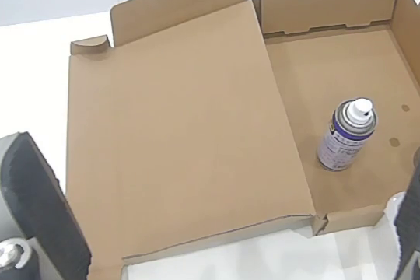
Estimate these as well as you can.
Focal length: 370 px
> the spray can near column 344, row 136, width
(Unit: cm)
It measures about 4.2 centimeters.
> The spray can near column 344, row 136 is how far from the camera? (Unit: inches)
Maybe 15.1 inches.
